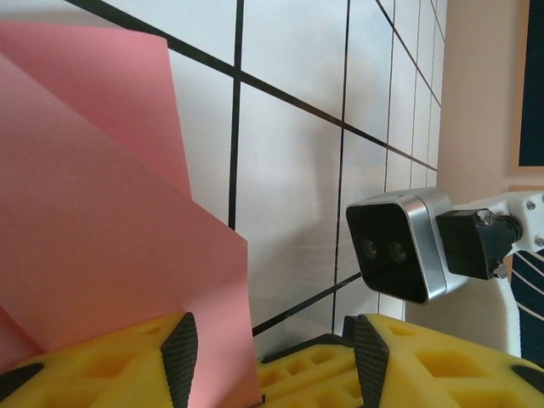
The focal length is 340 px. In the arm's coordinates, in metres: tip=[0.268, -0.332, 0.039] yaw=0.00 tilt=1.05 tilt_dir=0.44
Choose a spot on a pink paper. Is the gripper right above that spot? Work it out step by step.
Pink paper: at (108, 250)
Where the gripper would land: (214, 311)
Offset right in the picture: about -0.031 m
Offset up in the picture: about 0.025 m
Picture right, in the arm's axes = (cos(yaw), sin(yaw)) = (cos(0.00), sin(0.00)) = (1.000, 0.000)
Picture up, in the arm's axes = (-sin(yaw), cos(yaw)) = (0.000, 1.000)
Move = offset right * picture right + offset up * picture up = -0.031 * (1.000, 0.000) + 0.025 * (0.000, 1.000) = (-0.031, 0.025) m
Target = tip + move = (0.268, -0.332) + (-0.031, 0.025) = (0.237, -0.307) m
Distance to move = sqrt((-0.031)^2 + 0.025^2) = 0.040 m
Lined up (within 0.02 m)? 0.040 >= 0.02, so no
